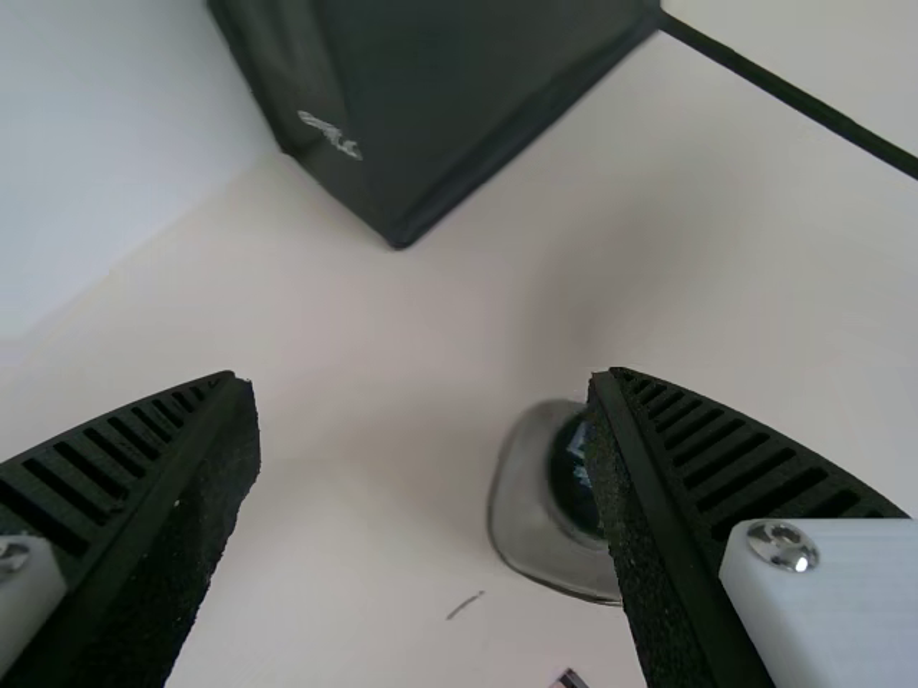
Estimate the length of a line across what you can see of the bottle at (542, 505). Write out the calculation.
True span ≈ 9.6 cm
Edge pixels: (525, 411), (559, 590)
Apparent span = √((559 - 525)² + (590 - 411)²) = 182 px
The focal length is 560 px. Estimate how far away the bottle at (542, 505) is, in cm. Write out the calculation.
Depth = focal length × true span / apparent span = 560 × 9.6 / 182 = 29.5 cm
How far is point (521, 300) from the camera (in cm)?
34.9
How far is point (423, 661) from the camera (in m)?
0.279
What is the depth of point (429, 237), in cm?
36.9
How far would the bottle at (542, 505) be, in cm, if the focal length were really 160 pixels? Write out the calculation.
Depth = focal length × true span / apparent span = 160 × 9.6 / 182 = 8.4 cm
